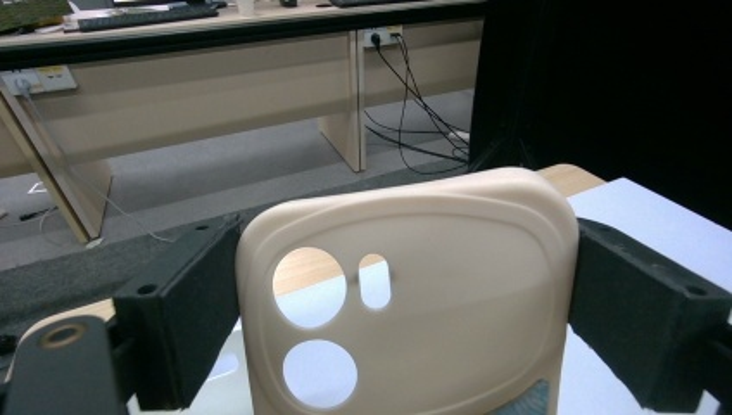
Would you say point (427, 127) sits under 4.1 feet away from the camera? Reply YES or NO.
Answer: NO
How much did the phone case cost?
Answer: I can't tell the phone case's price from the photo.
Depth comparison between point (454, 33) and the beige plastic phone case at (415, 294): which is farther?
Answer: point (454, 33)
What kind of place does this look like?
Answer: An office or lab with desks
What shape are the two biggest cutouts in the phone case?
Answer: The two biggest cutouts are round.
